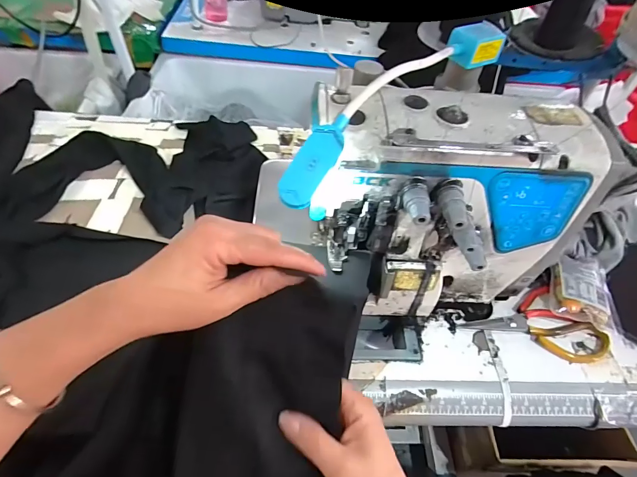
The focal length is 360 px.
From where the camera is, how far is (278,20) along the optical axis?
1014 millimetres

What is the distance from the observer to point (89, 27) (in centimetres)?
73.7

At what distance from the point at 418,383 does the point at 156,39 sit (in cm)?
99.0

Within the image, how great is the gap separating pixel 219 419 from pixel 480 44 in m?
0.441

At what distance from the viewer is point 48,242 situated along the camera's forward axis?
0.476 m

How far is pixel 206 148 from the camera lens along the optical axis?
2.057ft

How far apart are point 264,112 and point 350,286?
0.680 m

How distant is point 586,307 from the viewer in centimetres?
46.0

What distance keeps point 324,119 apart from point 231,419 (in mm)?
264

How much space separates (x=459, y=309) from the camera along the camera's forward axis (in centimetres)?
48.1

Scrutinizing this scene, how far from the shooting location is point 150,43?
90.4cm

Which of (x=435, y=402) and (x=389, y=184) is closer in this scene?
(x=389, y=184)

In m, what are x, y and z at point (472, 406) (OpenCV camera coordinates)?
(0.179, 0.195, 0.413)

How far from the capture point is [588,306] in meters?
0.462

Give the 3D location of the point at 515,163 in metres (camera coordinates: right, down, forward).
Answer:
(0.175, -0.066, 0.317)

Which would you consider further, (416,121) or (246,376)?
(416,121)

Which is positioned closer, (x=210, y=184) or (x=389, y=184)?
(x=389, y=184)

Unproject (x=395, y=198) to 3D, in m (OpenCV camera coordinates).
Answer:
(0.074, -0.039, 0.342)

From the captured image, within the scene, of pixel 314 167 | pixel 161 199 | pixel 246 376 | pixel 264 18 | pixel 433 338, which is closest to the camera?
pixel 246 376

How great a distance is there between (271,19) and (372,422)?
108.7 centimetres

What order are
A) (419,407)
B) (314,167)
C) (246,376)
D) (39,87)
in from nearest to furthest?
(246,376), (314,167), (419,407), (39,87)

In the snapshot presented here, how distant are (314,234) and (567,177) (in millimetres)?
258

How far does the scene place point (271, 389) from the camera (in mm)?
264
